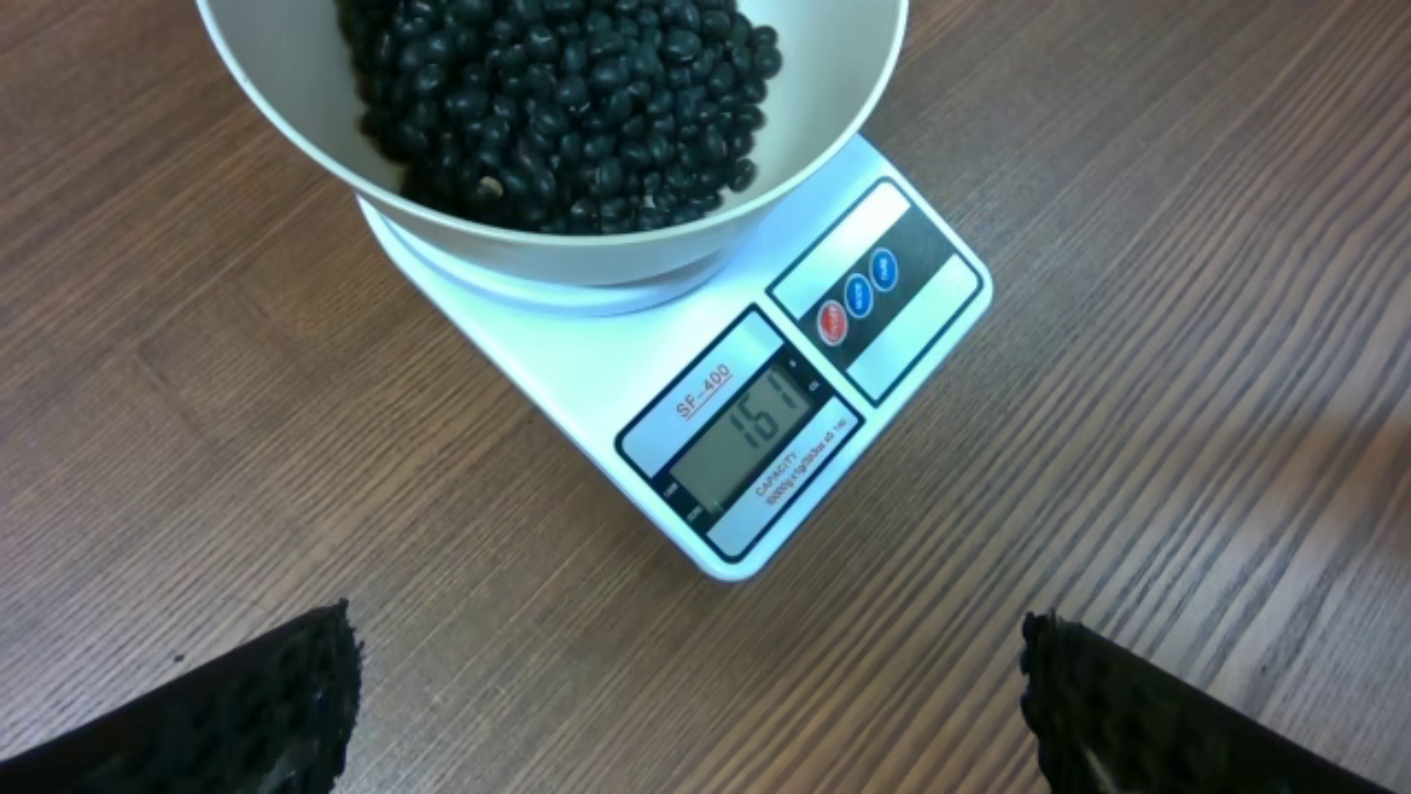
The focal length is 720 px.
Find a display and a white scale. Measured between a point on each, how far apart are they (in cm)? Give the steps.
Display: at (746, 433), depth ≈ 23.5 cm
White scale: at (722, 376), depth ≈ 23.6 cm
Gap in the image plane ≈ 2.0 cm
Depth gap = 23.6 - 23.5 = 0.1 cm
Straight-line distance = √(gap in the image plane² + depth gap²) = √(2.0² + 0.1²) = 2.0 cm
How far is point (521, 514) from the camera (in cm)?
23.7
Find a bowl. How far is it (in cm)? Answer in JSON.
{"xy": [276, 36], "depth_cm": 17.8}
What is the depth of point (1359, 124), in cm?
33.7
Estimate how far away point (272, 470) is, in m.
0.23
